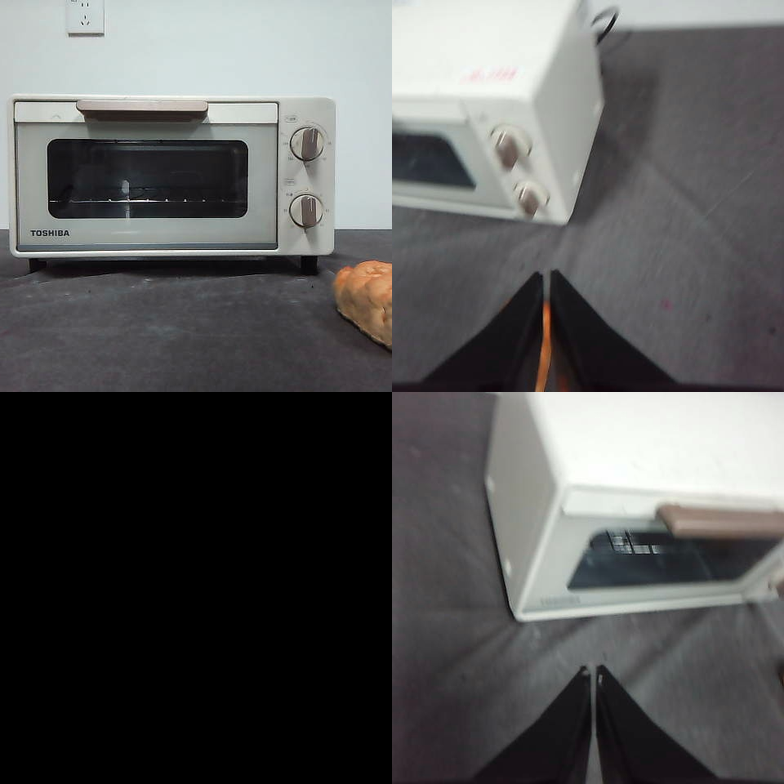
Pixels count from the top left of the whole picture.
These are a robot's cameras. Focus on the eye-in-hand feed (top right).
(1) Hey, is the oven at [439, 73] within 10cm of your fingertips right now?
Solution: No
